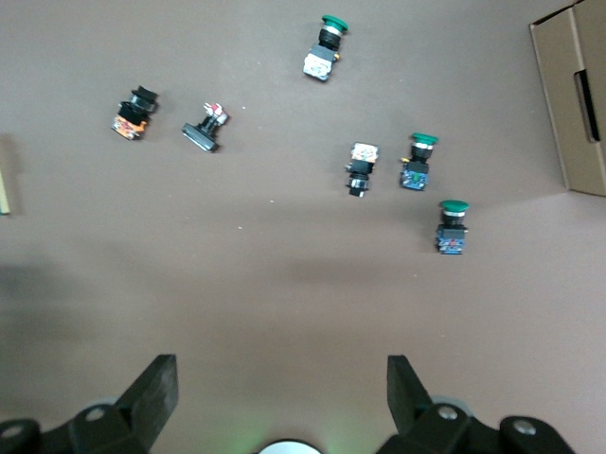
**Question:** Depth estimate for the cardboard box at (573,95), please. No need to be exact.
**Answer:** 18 in from the camera.

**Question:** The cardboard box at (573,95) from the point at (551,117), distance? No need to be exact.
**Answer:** approx 2 in

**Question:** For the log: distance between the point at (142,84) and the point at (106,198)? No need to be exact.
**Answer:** 7 in or so.

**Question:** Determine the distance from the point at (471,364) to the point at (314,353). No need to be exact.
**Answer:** The distance is about 10 in.

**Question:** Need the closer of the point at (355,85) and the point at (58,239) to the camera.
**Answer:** The point at (355,85) is nearer the lens.

